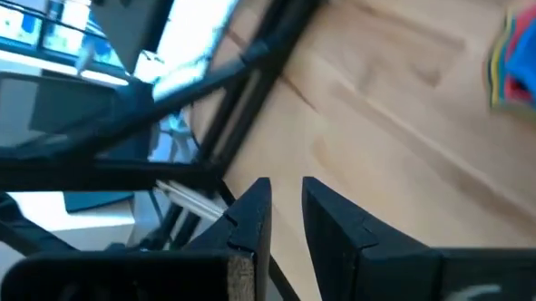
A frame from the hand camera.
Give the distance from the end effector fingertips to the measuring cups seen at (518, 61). 16.3 centimetres.
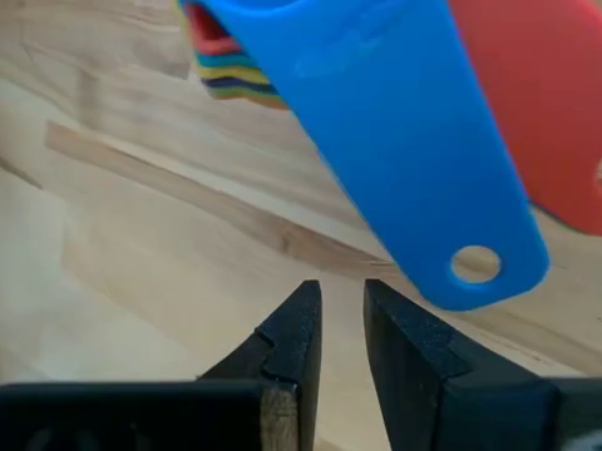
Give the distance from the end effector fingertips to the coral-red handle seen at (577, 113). 6.6 centimetres.
